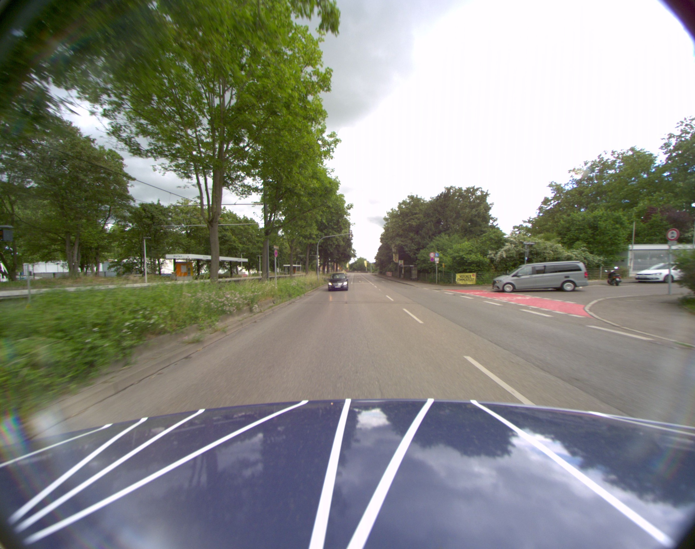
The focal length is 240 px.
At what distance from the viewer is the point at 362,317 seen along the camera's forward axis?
9.56 metres

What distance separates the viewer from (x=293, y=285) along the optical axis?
54.5 ft

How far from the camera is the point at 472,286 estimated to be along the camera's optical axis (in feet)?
74.3

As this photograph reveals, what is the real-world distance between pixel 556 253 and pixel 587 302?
1021cm

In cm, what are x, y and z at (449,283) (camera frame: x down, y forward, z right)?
(64, 2584, 1064)

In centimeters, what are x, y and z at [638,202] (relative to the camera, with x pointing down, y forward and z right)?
(-1175, 3826, 4531)

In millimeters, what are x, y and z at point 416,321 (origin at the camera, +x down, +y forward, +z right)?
(1555, 8697, 2406)

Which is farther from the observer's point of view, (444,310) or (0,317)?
(444,310)

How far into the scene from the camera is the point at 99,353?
3583 millimetres

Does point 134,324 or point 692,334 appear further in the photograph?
point 692,334

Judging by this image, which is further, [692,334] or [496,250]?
[496,250]

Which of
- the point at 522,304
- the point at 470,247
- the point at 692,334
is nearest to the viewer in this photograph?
the point at 692,334

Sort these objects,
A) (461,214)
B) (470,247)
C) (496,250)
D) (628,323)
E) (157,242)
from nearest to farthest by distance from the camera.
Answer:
(628,323) → (496,250) → (470,247) → (157,242) → (461,214)

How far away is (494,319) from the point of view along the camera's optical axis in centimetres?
901

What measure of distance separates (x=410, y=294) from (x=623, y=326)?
1169 cm

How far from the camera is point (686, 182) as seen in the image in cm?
3164

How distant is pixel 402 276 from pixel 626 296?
119 feet

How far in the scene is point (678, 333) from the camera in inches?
266

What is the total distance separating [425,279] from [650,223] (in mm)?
21728

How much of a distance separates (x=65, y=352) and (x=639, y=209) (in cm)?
5117

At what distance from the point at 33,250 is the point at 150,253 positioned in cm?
775

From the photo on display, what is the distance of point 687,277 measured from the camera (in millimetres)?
8862

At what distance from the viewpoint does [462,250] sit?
79.5 ft
